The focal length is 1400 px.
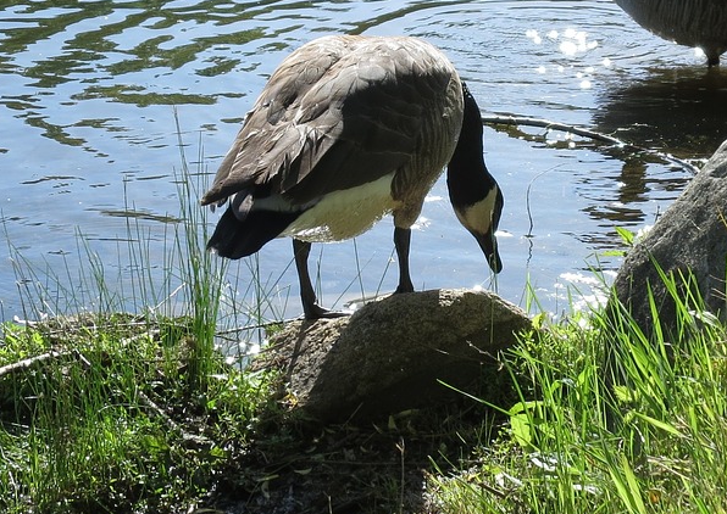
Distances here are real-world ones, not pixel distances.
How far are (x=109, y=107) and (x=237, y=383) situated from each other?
13.2 feet

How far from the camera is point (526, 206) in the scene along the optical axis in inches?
306

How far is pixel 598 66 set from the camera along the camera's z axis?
9981 mm

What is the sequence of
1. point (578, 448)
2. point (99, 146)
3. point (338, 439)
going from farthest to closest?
point (99, 146)
point (338, 439)
point (578, 448)

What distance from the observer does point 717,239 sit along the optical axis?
529 cm

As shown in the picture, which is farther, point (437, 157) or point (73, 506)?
point (437, 157)

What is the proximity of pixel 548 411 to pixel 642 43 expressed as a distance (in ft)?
20.9

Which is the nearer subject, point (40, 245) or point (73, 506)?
point (73, 506)

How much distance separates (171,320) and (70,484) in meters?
0.91

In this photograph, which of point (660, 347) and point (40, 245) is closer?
point (660, 347)

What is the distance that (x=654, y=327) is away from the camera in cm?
497

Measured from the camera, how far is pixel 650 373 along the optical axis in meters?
4.45

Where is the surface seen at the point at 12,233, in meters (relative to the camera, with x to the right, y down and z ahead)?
(-1.87, -0.13, 7.58)

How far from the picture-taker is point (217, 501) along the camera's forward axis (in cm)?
515

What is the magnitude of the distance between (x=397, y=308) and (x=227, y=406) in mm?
762

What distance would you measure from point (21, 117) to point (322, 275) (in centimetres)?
291

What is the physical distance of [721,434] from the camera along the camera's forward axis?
414 centimetres

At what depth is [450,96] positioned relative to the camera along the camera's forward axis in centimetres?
635

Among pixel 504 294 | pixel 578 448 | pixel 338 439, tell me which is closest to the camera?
pixel 578 448

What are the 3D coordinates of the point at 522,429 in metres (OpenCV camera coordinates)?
(0.53, 0.58, 4.69)

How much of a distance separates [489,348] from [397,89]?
1.22 m

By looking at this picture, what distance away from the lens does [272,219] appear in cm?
534

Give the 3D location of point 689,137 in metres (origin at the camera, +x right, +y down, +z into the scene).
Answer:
(2.08, -0.76, 8.76)
